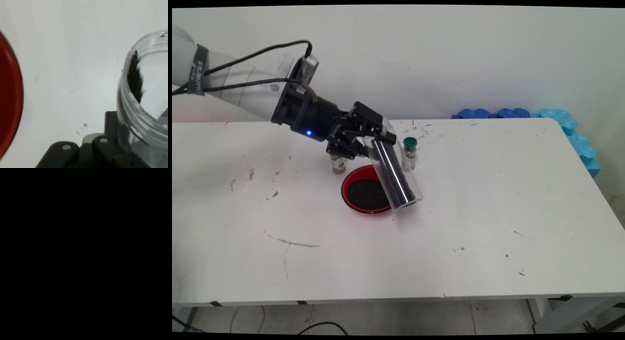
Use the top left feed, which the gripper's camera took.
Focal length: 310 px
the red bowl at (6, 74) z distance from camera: 31.3 cm
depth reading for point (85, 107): 48.5 cm
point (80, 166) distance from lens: 13.8 cm
